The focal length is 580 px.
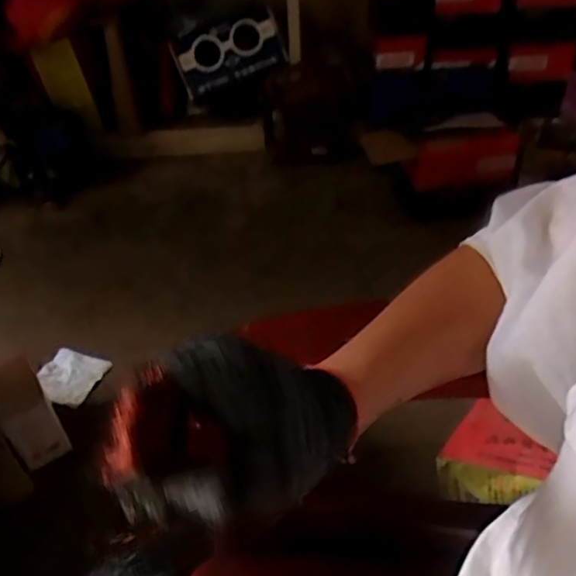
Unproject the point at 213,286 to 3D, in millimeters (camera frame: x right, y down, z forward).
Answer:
(-172, -4, 1345)

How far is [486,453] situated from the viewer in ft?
2.616

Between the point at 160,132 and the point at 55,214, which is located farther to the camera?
the point at 160,132

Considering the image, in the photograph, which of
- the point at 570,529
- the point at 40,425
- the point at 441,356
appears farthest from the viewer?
the point at 40,425

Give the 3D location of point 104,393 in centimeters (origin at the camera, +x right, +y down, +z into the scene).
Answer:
(-36.4, 20.9, 114.7)

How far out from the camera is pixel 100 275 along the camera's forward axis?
4.196 ft

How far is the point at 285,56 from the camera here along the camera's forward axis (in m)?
1.782

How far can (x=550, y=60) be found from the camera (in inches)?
65.28

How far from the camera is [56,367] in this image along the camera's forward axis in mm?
1179

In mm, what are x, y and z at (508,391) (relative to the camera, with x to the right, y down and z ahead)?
(134, 63, 354)

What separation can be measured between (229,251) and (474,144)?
0.653 meters

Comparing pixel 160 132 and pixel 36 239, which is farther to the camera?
pixel 160 132

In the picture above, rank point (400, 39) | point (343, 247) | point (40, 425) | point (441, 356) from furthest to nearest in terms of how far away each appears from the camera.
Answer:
point (400, 39)
point (343, 247)
point (40, 425)
point (441, 356)

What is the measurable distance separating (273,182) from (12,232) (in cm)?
70.9

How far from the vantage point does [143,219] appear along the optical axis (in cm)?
170.1

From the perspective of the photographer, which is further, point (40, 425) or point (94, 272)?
point (94, 272)

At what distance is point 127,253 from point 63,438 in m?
0.488

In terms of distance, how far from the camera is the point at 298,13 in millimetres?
1767

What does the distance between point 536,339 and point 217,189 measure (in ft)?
4.626

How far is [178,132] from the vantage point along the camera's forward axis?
1.702 meters

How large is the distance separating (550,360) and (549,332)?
0.017 metres

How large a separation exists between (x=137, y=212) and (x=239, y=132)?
39.2 centimetres

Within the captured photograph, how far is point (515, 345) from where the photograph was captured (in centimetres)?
33.3
